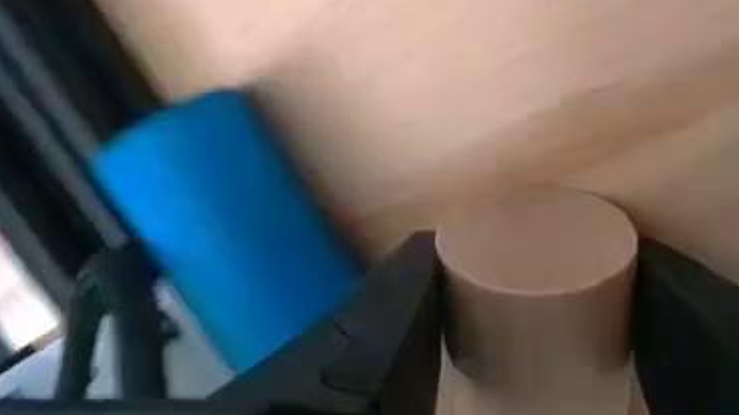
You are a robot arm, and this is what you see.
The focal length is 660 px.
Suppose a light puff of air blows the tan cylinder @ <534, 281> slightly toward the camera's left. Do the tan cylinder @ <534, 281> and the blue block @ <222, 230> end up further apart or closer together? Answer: Closer together
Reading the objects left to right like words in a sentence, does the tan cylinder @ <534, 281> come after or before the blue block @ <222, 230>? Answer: After
